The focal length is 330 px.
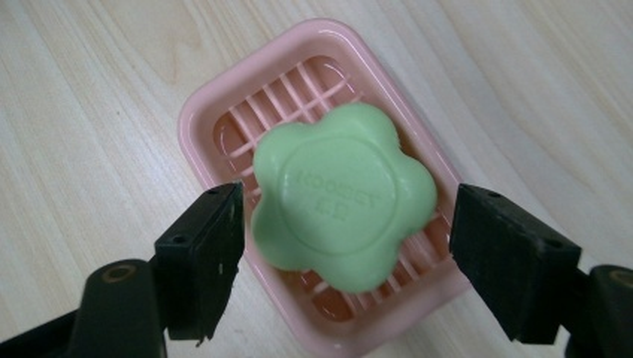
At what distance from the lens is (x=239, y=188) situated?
0.093m

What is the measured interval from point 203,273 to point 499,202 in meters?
0.073

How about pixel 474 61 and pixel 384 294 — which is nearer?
pixel 384 294

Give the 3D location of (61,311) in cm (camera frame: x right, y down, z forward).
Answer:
(-12.7, 6.6, 16.1)

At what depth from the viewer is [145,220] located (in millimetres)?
162

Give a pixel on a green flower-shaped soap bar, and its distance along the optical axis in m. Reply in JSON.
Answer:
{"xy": [344, 196], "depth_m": 0.104}

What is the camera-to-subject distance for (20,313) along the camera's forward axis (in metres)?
0.163

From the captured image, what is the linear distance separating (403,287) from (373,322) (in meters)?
0.020

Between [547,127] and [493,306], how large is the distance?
0.111 metres

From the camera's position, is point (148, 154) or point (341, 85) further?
point (148, 154)

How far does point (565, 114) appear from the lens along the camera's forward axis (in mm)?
150

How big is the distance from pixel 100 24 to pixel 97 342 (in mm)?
184

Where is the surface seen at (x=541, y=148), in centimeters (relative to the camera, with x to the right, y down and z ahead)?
(10.5, -1.4, 15.0)

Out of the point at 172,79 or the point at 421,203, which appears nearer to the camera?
the point at 421,203

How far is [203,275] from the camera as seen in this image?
6.9cm

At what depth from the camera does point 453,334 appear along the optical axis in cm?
14.8

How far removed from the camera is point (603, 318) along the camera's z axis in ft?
0.176

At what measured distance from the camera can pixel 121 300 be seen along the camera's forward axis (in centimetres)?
5.6
